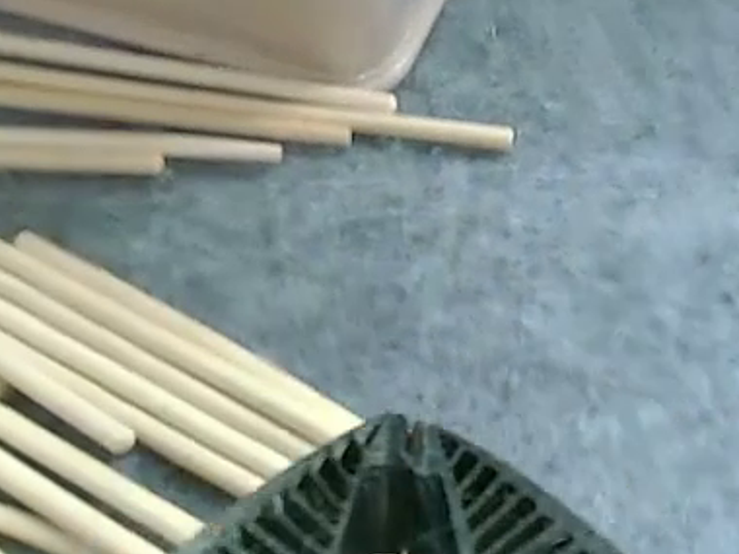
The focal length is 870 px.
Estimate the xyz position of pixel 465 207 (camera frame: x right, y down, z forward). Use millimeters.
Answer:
(23, -17, 213)

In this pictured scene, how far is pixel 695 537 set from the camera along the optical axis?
0.168 m

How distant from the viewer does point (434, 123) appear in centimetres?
22.2

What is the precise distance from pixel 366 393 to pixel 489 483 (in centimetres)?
7.8

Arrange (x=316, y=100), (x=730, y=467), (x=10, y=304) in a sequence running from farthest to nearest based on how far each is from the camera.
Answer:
(x=316, y=100) → (x=10, y=304) → (x=730, y=467)

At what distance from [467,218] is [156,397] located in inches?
3.20

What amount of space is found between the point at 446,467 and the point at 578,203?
0.114 meters

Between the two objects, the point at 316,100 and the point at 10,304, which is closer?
the point at 10,304

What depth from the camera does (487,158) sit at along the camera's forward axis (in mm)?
220

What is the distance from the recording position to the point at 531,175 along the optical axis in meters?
0.217

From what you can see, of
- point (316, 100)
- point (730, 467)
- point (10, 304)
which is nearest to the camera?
point (730, 467)

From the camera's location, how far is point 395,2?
8.79 inches

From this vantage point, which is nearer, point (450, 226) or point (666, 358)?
point (666, 358)

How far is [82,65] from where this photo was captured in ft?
0.794

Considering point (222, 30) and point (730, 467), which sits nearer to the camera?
point (730, 467)

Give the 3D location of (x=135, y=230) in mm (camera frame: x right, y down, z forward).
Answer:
(-55, -11, 215)

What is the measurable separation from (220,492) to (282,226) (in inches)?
2.56

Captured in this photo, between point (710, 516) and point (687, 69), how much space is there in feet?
0.408

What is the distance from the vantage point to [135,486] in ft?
0.573

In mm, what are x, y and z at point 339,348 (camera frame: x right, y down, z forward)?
(-7, 16, 194)

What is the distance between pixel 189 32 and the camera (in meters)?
0.240

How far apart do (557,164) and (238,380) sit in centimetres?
9.5

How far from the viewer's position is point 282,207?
21.6 cm
